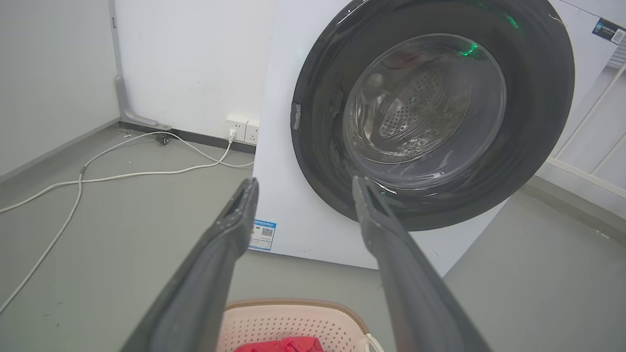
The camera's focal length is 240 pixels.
- Camera-to-point at (206, 101) range (millimeters)? Number only.
= 1118
- Camera-to-point at (539, 244) range (millimeters)? Number only.
= 1077
- Camera-to-point at (333, 70) range (millimeters)? Number only.
= 409
- Camera-to-point at (434, 33) range (millimeters)? Number only.
= 390
- Camera-to-point at (197, 218) range (millimeters)? Number only.
= 799
- Camera-to-point at (216, 192) range (millimeters)? Number only.
= 933
- How far into the scene is the point at (129, 148), counting from the camera (millimeters)? Number only.
= 1052
